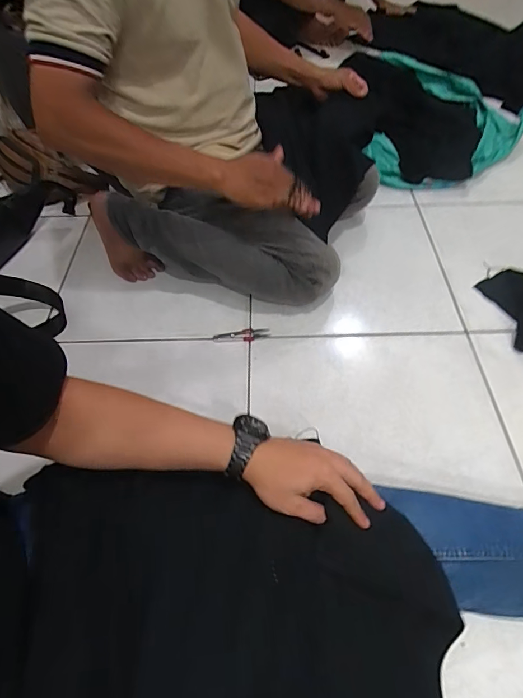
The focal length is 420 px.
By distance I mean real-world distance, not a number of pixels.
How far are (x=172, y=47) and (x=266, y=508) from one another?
696 mm

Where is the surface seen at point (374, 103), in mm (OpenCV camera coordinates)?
(248, -538, 915)

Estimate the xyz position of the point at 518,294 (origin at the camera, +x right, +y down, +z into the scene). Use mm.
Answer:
(480, -101, 778)

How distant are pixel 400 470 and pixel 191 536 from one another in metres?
0.340

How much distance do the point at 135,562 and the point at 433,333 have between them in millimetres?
605

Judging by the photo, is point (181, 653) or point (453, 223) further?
point (453, 223)

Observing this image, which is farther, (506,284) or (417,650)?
(506,284)

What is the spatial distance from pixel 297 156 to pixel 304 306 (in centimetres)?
47.8

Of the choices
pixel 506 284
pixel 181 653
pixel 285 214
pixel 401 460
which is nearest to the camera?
pixel 181 653

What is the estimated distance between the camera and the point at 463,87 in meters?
1.039

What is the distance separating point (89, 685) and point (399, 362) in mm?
590

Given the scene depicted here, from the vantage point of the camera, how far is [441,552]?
0.457 meters

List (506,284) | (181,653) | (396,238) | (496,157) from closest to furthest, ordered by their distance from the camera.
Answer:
(181,653) → (506,284) → (396,238) → (496,157)

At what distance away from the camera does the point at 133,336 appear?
77.5 cm

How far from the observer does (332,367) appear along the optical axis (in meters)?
0.722

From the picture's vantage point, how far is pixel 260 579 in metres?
0.395

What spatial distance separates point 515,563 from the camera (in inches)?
18.03

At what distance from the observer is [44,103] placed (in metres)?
0.564

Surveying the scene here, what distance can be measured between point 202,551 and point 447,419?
0.432 metres

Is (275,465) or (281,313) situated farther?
(281,313)

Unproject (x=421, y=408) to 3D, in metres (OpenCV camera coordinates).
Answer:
(0.254, 0.095, 0.664)

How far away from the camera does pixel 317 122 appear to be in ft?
3.115

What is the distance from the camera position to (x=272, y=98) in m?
0.965
